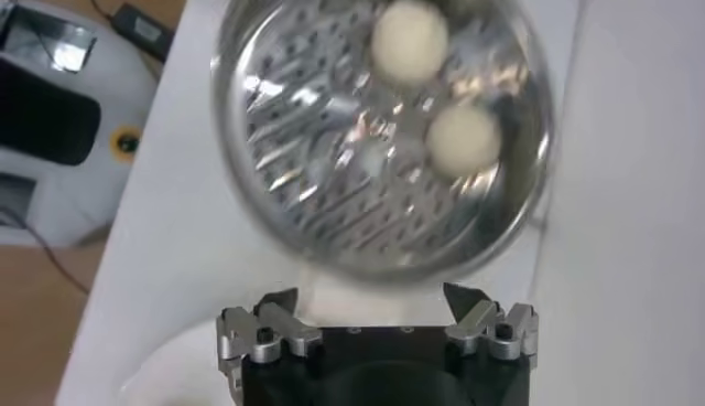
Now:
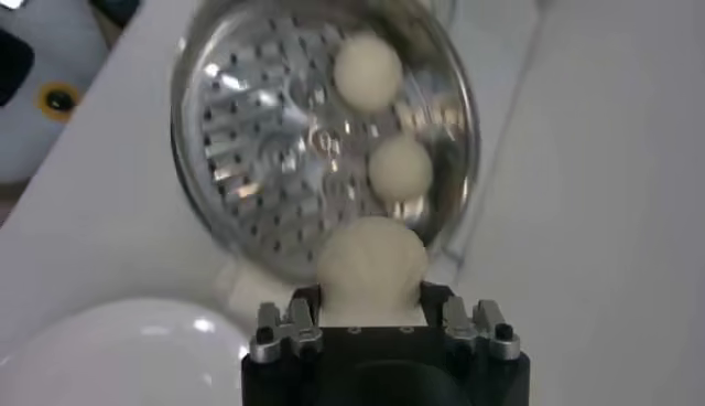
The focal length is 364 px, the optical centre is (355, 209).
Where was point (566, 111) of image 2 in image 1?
[650, 33]
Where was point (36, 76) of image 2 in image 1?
[106, 125]
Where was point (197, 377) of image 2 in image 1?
hidden
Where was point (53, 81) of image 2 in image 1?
[120, 125]
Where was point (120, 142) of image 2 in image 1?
[180, 171]
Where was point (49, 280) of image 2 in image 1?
[145, 311]
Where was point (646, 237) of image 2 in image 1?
out of view
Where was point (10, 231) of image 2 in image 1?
[105, 271]
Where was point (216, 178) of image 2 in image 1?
[273, 189]
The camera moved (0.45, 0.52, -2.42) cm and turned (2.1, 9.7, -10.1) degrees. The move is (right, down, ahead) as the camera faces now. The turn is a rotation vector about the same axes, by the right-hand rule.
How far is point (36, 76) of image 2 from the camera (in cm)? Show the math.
In image 1: (106, 125)
Lens distortion: small
With the camera's turn undone = (106, 125) rotated by (-2.1, -9.7, 10.1) degrees = (28, 74)
Disparity in x = 28 - 36 = -8 px, too small to triangulate
Depth ~ 78.4 cm
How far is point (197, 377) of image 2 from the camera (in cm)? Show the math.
In image 1: hidden, so can't triangulate
Depth ~ 44.9 cm
